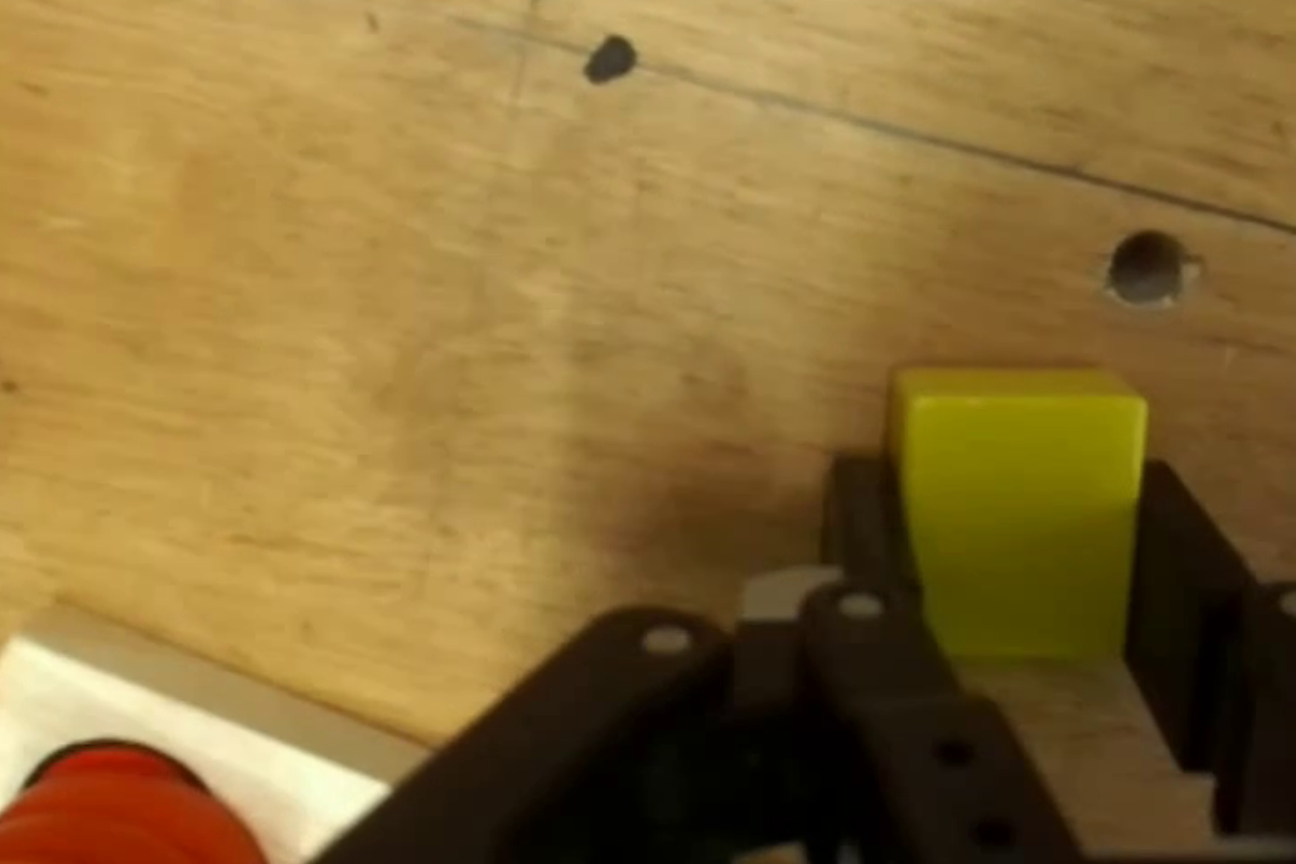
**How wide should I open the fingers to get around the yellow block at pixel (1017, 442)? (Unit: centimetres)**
2.7 cm

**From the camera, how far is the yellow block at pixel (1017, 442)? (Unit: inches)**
6.0 in

